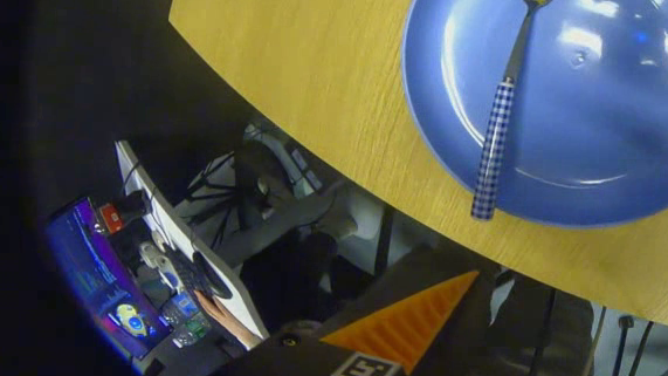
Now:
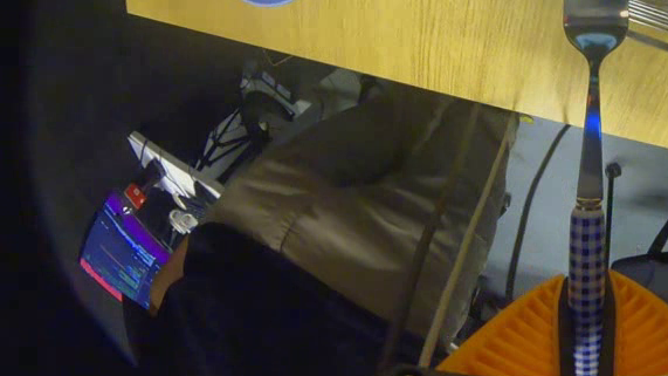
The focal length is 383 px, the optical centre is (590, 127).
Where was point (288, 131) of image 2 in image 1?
[294, 209]
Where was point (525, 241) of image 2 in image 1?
hidden
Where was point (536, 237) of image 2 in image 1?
hidden
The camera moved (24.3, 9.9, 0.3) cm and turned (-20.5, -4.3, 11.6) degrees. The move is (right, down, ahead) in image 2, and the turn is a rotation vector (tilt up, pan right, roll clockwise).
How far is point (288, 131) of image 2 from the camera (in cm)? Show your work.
Same point in image 1: (294, 209)
Lens distortion: too large to triangulate
Depth by eye ≈ 106.2 cm
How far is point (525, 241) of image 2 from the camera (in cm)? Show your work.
Same point in image 1: hidden, so can't triangulate
Depth by eye ≈ 153.2 cm
